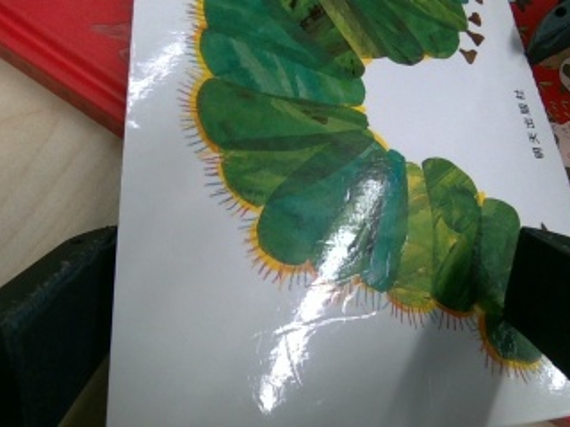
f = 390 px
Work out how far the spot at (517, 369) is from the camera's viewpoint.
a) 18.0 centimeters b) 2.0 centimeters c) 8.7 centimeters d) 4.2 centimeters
c)

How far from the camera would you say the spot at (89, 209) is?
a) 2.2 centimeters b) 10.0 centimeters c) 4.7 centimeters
b)

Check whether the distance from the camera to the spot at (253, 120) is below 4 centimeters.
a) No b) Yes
a)

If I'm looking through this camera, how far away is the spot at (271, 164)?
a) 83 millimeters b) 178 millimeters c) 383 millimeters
a)

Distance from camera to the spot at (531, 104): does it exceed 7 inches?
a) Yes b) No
b)

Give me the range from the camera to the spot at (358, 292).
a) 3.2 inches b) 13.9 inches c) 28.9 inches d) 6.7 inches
a)

